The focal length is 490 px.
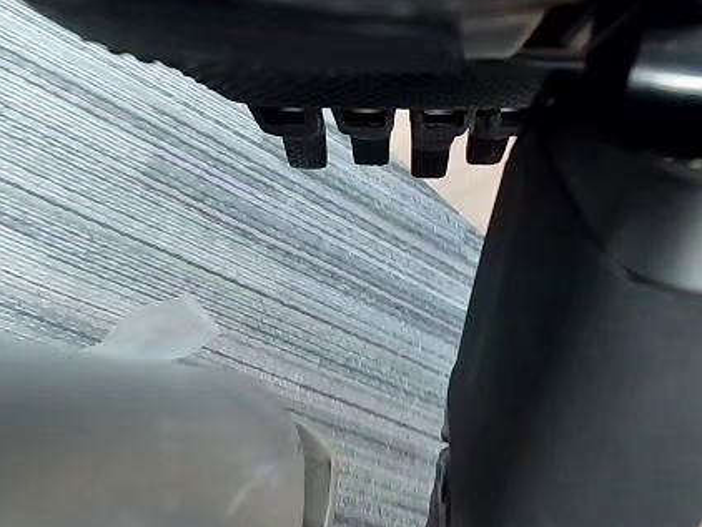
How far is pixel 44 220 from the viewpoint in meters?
0.44

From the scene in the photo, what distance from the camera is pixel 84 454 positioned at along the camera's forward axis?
0.10 m

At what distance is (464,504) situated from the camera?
0.226ft

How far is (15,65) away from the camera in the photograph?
446mm

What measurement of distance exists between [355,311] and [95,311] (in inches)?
8.96

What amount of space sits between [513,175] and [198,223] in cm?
44.8

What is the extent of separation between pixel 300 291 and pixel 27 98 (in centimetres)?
28.1

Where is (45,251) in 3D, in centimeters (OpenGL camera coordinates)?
(-24.6, 1.0, -43.3)

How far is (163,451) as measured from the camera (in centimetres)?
10.9

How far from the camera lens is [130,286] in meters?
0.45

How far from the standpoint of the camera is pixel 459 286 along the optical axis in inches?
22.05

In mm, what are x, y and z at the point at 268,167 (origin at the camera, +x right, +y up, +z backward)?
(-82, 98, -509)

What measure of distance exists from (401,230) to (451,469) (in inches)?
18.94

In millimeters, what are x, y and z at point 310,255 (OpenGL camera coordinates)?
(-40, 9, -509)

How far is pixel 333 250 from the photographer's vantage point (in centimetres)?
51.7

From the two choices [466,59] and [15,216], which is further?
[15,216]

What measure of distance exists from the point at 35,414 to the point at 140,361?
2.7 centimetres

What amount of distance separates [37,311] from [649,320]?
47.1 cm

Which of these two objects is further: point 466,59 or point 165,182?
point 165,182

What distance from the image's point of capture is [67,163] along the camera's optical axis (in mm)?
448

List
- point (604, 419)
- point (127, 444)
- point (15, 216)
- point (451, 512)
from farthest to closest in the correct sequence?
1. point (15, 216)
2. point (127, 444)
3. point (451, 512)
4. point (604, 419)

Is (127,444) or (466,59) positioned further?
(127,444)

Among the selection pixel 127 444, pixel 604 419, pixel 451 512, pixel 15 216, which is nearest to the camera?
pixel 604 419
